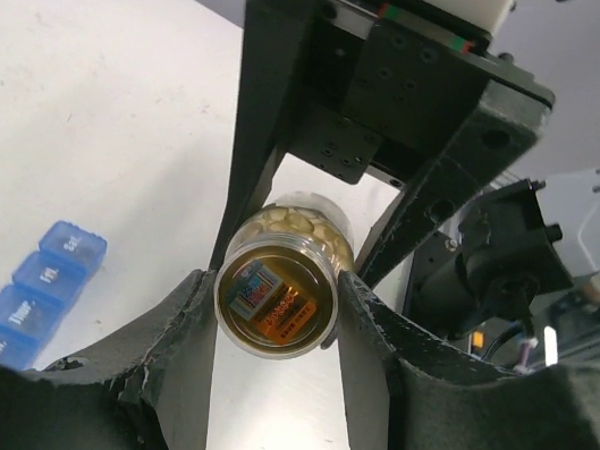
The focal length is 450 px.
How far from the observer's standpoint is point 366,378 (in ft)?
0.320

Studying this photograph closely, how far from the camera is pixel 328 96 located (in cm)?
18.3

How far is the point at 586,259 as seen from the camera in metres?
0.313

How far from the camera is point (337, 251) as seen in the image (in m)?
0.166

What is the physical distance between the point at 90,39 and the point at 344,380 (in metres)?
0.465

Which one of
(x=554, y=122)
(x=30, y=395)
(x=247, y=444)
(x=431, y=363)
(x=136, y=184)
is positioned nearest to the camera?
(x=30, y=395)

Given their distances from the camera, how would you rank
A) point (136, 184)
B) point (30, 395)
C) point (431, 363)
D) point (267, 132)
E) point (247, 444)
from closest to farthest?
point (30, 395) < point (431, 363) < point (267, 132) < point (247, 444) < point (136, 184)

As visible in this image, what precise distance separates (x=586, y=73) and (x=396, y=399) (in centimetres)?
60.9

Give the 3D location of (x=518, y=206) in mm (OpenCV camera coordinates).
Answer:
(164, -14, 341)

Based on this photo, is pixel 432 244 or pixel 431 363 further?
pixel 432 244

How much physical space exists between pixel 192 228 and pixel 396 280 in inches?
8.07

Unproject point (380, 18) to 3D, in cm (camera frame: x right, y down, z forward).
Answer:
(2.5, -6.4, 13.9)

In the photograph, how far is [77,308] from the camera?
0.299m

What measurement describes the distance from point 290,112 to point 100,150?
0.266m

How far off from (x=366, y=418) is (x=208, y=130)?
0.394 m

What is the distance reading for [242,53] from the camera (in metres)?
0.150

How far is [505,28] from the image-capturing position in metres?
0.535

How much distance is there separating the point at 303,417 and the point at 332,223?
0.663 ft

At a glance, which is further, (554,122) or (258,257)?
(554,122)

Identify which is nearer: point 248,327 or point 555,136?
point 248,327

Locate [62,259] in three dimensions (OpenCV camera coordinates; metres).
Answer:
(-0.161, 0.023, 0.292)

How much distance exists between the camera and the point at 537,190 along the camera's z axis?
1.115ft

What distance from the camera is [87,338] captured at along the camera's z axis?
0.291 metres
